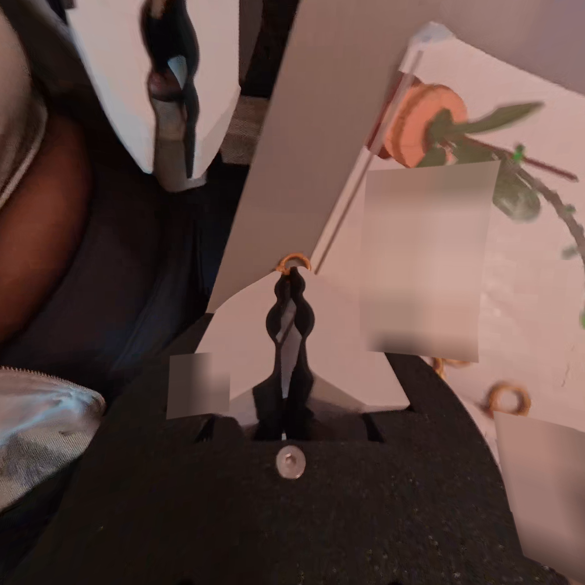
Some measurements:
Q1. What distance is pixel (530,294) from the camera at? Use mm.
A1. Roughly 139 mm from the viewpoint.

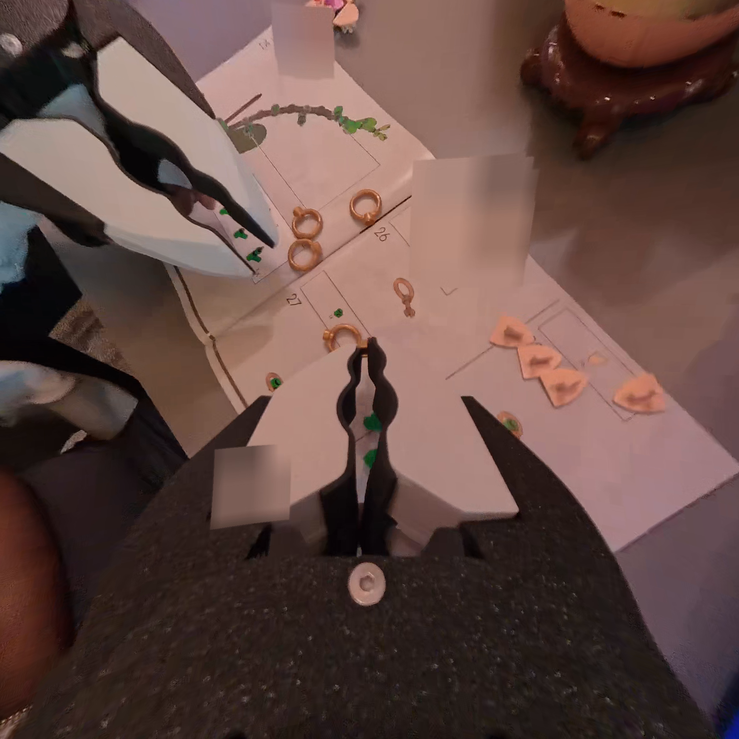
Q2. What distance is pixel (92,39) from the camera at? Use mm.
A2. Roughly 122 mm from the viewpoint.

